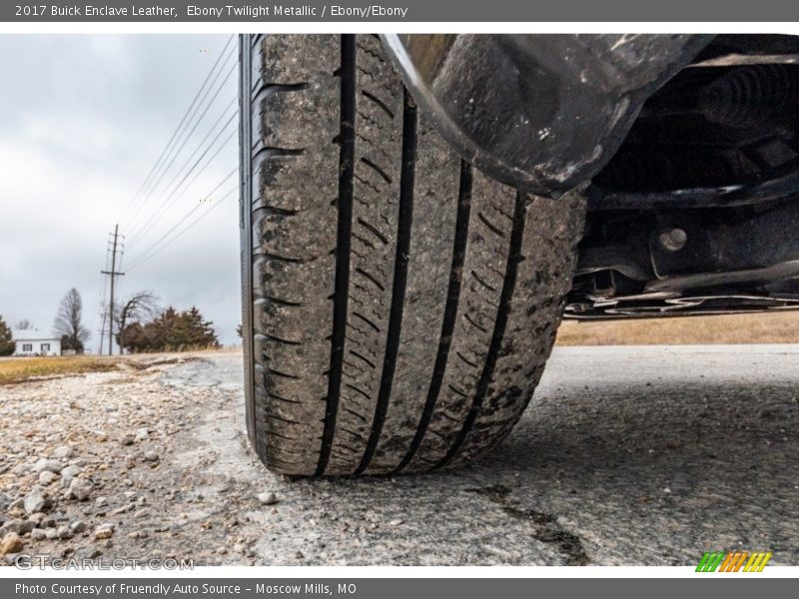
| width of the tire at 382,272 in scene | 10.2 inches |
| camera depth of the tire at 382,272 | 22.8 inches |
